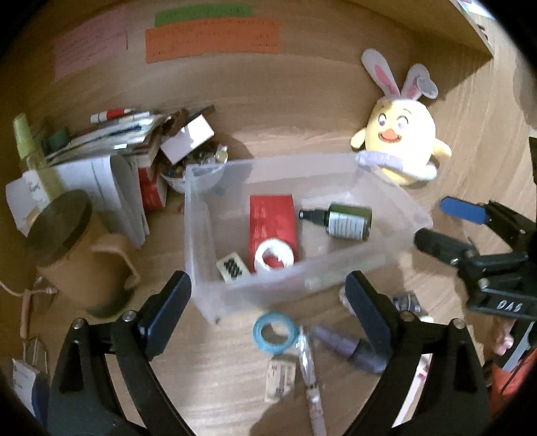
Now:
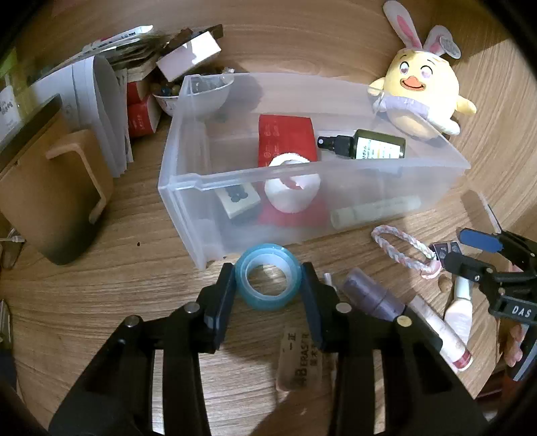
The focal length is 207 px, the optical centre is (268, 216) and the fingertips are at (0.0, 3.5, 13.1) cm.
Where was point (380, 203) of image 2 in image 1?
[346, 269]
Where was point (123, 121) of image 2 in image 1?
[138, 201]
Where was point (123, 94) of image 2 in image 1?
[136, 178]
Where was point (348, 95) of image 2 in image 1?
[327, 165]
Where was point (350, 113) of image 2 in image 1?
[330, 174]
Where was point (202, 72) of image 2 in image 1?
[200, 152]
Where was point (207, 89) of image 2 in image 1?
[206, 172]
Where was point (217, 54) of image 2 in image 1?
[211, 137]
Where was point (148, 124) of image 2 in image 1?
[159, 201]
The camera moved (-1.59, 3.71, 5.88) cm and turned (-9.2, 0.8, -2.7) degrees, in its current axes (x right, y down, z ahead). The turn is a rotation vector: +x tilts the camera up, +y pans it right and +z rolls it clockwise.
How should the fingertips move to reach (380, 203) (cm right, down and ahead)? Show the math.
Same point in image 1: (346, 269)
Lens distortion: too large to triangulate
Depth by eye ≈ 13.6 cm
Right of the camera ≈ 8.2 cm
Down from the camera ≈ -1.0 cm
Offset = (right, down, depth) - fingertips = (8.2, -1.0, 13.6) - (0.0, 3.5, 13.1) = (8.2, -4.5, 0.5) cm
Between the fingers? no
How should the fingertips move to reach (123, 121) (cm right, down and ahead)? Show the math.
Same point in image 1: (138, 201)
Lens distortion: too large to triangulate
Depth by eye ≈ 15.8 cm
Right of the camera ≈ -15.1 cm
Down from the camera ≈ -9.9 cm
Offset = (right, down, depth) - fingertips = (-15.1, -9.9, 15.8) - (0.0, 3.5, 13.1) = (-15.1, -13.4, 2.7) cm
Between the fingers? no
